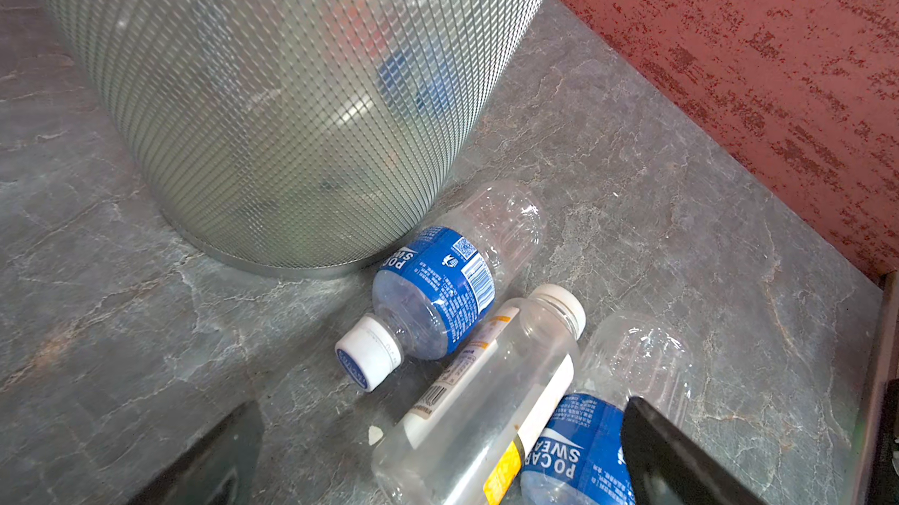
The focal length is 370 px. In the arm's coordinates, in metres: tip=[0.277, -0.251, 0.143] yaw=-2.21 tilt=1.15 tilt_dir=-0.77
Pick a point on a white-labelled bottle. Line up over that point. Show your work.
White-labelled bottle: pixel (450, 454)
Spot straight below the gripper: (374, 468)
Offset right in the picture ≈ 0.031 m
Offset up in the picture ≈ 0.004 m
Picture right, in the arm's axes = (cos(yaw), sin(yaw)) = (cos(-2.21), sin(-2.21)) = (-0.597, -0.803)
Picture up, in the arm's axes = (-sin(yaw), cos(yaw)) = (0.803, -0.597)
Move = offset right * picture right + offset up * picture up = 0.031 * (-0.597, -0.803) + 0.004 * (0.803, -0.597) = (-0.015, -0.027) m
Goal = tip + move = (0.277, -0.251) + (-0.015, -0.027) = (0.262, -0.278) m
Length of the move = sqrt((-0.015)^2 + (-0.027)^2) = 0.031 m
Lined up to begin with (within 0.02 m)? 0.031 >= 0.02, so no
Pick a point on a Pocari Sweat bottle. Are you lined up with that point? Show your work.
Pocari Sweat bottle: pixel (443, 276)
Spot straight below the gripper: (374, 468)
Offset right in the picture ≈ 0.023 m
Offset up in the picture ≈ 0.081 m
Picture right, in the arm's axes = (cos(yaw), sin(yaw)) = (cos(-2.21), sin(-2.21)) = (-0.597, -0.803)
Picture up, in the arm's axes = (-sin(yaw), cos(yaw)) = (0.803, -0.597)
Move = offset right * picture right + offset up * picture up = 0.023 * (-0.597, -0.803) + 0.081 * (0.803, -0.597) = (0.051, -0.067) m
Goal = tip + move = (0.277, -0.251) + (0.051, -0.067) = (0.328, -0.318) m
Length of the move = sqrt(0.051^2 + (-0.067)^2) = 0.084 m
Lined up (within 0.02 m)? 0.084 >= 0.02, so no
